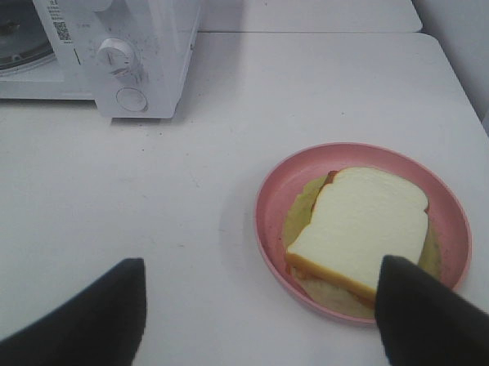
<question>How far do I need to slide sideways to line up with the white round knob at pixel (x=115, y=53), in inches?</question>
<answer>Approximately 6 in to the left.</answer>
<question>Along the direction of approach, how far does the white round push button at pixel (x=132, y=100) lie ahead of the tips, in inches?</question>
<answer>Roughly 16 in ahead of the tips.</answer>
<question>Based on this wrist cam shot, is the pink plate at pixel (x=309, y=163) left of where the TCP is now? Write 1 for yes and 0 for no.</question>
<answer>0</answer>
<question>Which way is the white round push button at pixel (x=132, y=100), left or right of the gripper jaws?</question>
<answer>Pretty sure it's left.</answer>
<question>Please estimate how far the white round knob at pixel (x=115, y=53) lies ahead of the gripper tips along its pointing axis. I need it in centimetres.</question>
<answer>About 36 cm along the axis.</answer>
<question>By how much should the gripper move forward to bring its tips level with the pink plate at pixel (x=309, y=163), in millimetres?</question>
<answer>Approximately 339 mm.</answer>
